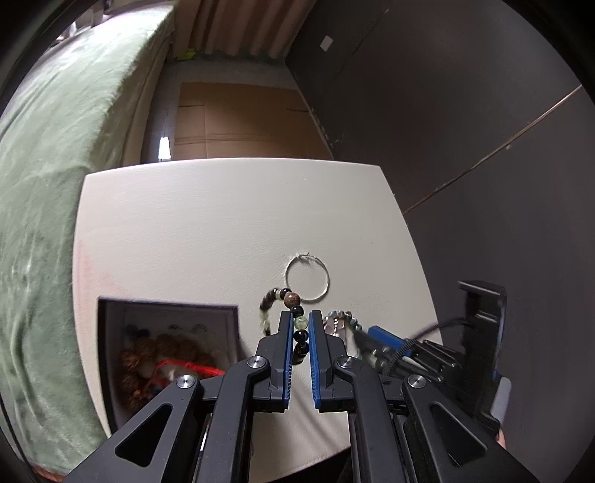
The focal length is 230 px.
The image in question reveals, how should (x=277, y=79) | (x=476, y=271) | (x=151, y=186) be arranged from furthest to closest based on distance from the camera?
(x=277, y=79) > (x=476, y=271) > (x=151, y=186)

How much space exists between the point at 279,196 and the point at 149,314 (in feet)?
0.619

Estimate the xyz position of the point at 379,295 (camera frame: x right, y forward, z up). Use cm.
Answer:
(10.1, 27.2, -4.8)

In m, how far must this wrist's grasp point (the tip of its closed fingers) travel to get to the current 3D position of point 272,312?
0.092

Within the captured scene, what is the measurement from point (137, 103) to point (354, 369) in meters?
0.738

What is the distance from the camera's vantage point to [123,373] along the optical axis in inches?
4.47

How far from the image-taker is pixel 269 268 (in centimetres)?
23.0

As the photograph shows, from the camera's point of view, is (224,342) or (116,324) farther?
(224,342)

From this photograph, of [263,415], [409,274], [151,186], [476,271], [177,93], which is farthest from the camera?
[177,93]

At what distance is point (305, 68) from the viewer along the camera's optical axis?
1037mm

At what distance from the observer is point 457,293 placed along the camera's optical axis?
0.567 metres

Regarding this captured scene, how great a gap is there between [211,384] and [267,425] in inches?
5.99

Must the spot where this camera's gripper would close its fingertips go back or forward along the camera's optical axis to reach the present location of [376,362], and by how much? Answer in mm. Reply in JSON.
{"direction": "forward", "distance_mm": 50}

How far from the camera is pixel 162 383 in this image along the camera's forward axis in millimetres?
133

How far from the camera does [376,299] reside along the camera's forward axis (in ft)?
0.883

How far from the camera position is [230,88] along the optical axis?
0.922 metres

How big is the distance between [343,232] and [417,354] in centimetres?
16.8

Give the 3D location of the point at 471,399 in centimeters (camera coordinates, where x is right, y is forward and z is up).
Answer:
(11.7, 9.9, -9.7)

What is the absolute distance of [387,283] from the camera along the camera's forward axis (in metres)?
0.283

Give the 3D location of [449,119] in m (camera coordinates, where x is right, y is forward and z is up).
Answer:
(0.445, 0.475, 0.411)

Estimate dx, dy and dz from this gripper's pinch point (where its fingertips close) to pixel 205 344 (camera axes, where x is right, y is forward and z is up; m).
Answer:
(-0.079, 0.043, -0.039)

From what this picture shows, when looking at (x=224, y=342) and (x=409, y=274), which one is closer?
(x=224, y=342)

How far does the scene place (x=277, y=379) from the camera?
76 mm

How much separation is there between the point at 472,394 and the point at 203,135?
1022 mm

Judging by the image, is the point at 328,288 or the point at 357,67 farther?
the point at 357,67

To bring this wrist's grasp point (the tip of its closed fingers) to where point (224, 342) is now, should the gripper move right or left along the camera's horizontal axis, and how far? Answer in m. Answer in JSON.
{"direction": "left", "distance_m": 0.064}

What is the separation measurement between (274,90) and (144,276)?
1.294m
